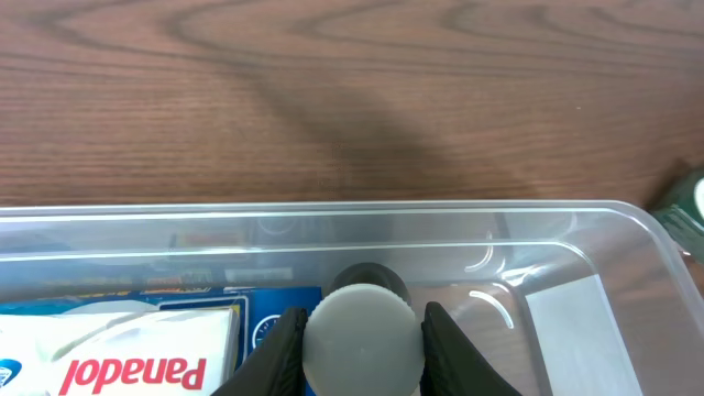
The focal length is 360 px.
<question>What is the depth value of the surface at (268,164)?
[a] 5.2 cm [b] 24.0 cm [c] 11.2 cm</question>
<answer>b</answer>
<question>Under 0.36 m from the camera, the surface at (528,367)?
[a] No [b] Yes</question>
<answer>b</answer>
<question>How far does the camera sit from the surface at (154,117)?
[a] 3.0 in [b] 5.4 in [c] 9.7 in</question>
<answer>c</answer>
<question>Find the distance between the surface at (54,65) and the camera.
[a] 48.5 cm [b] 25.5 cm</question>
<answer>b</answer>
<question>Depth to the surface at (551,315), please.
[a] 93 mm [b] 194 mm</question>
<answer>b</answer>
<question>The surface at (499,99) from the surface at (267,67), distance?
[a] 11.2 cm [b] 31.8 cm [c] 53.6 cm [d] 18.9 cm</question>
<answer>d</answer>
